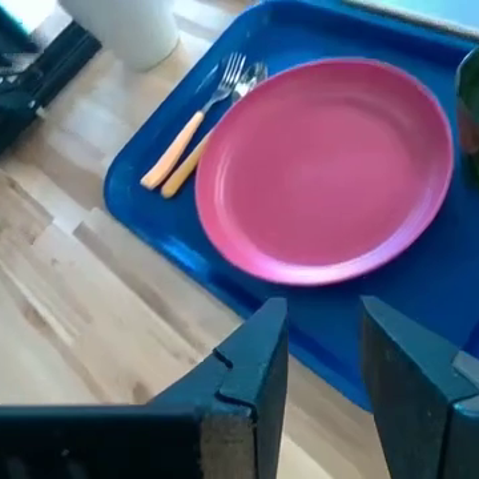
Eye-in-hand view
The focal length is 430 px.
Query: Would the tray at (x=459, y=281) be right of centre in a horizontally flipped copy of this image?
Result: no
Query: If you kept only the pixel columns with index above width / 2, would the part of the tray at (x=459, y=281) still be visible?
Result: yes
Query: Suppose a camera move to centre the plate at (x=323, y=174) is too small. Which side of centre will the plate at (x=323, y=174) still be on, right or left?
Result: right
